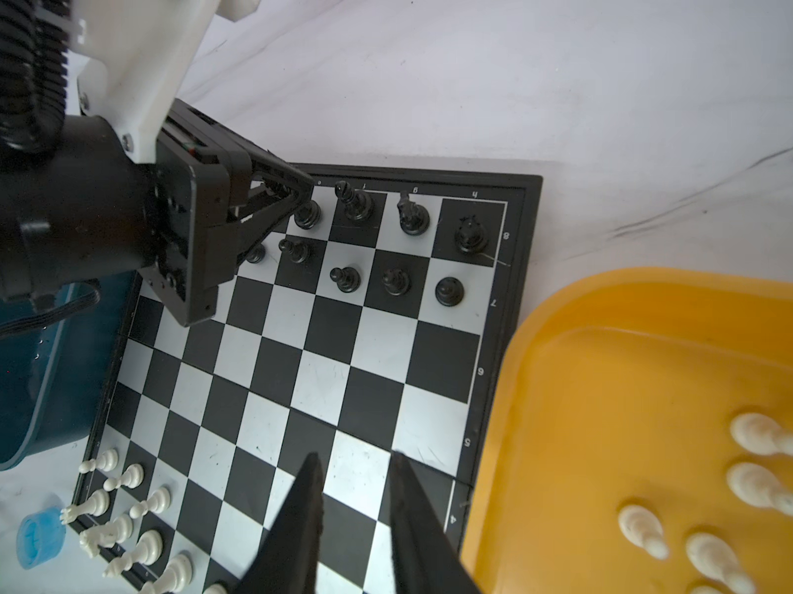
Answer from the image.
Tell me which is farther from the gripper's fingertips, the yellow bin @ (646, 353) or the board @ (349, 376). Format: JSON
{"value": "yellow bin"}

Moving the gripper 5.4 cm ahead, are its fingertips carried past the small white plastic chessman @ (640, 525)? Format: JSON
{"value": true}

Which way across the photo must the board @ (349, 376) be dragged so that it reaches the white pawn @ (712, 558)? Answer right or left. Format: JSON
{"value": "right"}

